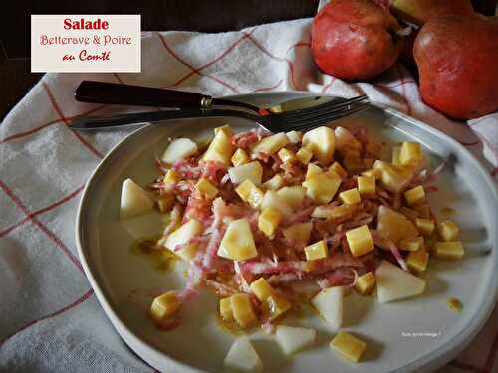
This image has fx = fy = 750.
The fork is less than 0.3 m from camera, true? no
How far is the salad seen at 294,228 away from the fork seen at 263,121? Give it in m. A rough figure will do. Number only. 0.10
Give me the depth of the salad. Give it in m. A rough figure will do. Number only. 0.43
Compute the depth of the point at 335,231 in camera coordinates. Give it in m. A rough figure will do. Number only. 0.43
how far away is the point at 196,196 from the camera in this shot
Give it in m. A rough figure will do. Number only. 0.45
